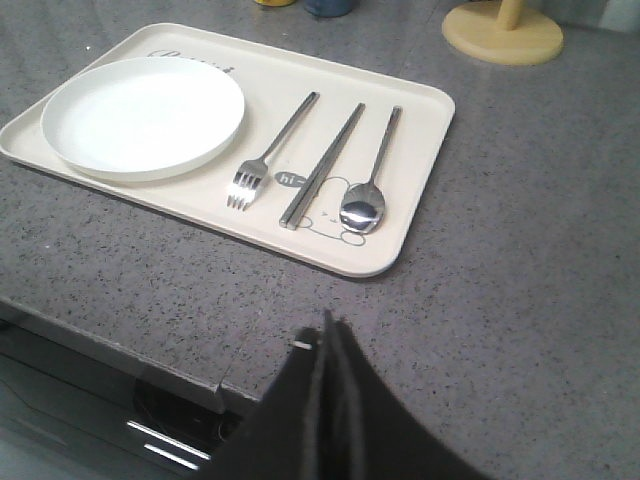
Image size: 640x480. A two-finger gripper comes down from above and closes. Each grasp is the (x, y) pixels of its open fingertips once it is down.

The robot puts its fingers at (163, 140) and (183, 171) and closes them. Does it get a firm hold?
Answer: Yes

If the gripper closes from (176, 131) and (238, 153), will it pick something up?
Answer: Yes

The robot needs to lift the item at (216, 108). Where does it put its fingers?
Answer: [[161, 132], [241, 159]]

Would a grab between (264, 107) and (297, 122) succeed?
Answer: No

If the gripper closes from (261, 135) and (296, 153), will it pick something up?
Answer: Yes

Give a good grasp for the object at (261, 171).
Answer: [[265, 139], [292, 148]]

